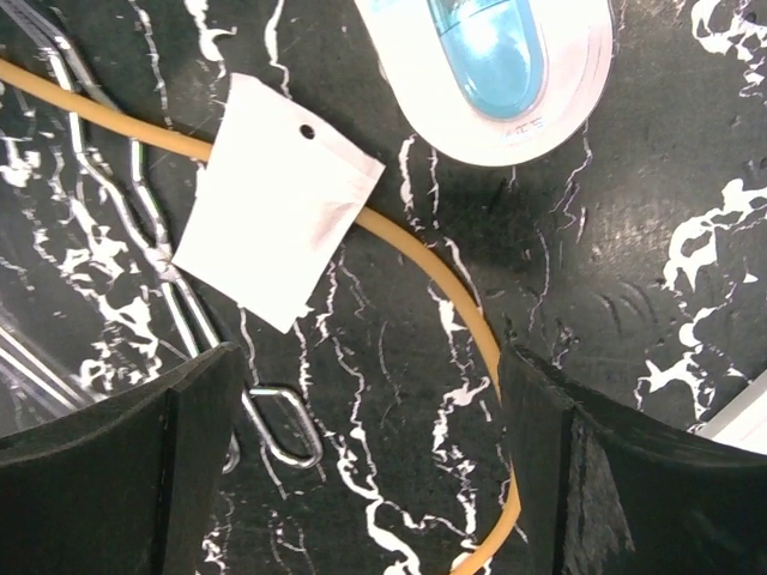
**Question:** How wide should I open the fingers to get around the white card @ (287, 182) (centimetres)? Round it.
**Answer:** 6 centimetres

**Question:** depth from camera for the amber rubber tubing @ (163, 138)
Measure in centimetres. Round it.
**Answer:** 20 centimetres

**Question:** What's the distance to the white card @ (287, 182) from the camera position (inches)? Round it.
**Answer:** 8 inches

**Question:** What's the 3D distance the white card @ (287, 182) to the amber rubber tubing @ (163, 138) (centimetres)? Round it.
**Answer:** 5 centimetres

